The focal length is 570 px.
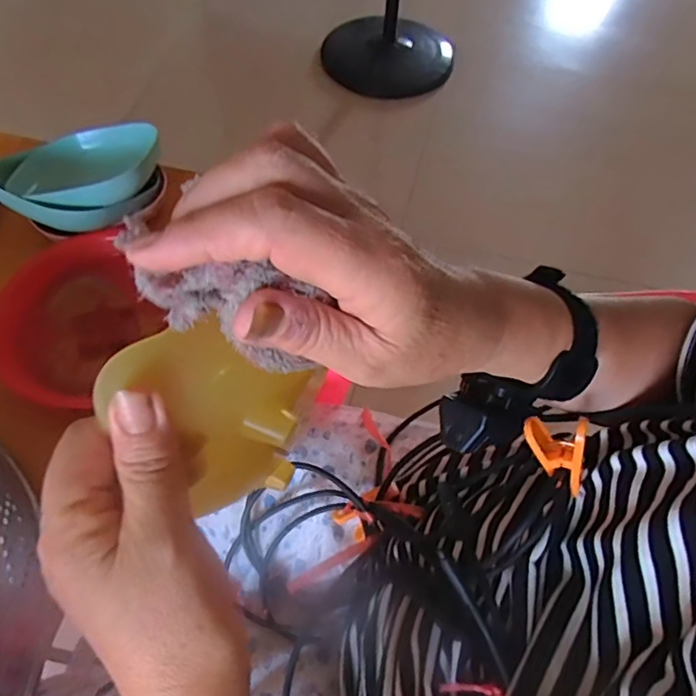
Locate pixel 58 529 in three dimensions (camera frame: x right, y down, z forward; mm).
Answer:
(-103, 65, 197)

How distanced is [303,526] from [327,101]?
1.45 m

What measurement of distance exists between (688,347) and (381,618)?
0.27 metres

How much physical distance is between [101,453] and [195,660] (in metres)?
0.08

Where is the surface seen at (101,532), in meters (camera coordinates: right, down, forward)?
(-0.088, 0.066, 0.198)

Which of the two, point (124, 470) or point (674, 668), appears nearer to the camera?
point (124, 470)

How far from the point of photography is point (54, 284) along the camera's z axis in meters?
0.54

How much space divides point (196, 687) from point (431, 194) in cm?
189.6

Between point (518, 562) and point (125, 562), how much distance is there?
0.22 meters

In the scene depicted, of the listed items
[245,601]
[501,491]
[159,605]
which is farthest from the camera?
[245,601]

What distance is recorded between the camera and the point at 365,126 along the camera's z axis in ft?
5.71

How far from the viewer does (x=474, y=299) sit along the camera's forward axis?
24.9 cm

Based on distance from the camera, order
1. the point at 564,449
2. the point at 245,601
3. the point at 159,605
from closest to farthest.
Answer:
1. the point at 159,605
2. the point at 564,449
3. the point at 245,601

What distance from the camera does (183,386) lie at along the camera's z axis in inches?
8.96

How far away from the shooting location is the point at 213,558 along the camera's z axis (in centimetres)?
21.9

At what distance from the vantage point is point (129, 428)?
207 mm

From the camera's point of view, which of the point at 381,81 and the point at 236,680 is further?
the point at 381,81

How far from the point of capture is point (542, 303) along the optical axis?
289 millimetres

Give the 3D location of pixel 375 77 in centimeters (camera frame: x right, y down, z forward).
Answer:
(8.4, -82.7, 178.9)

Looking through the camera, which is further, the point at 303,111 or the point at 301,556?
the point at 303,111

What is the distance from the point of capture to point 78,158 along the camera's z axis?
598 millimetres

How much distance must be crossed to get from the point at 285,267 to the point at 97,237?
43.5 cm

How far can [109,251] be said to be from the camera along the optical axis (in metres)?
0.56
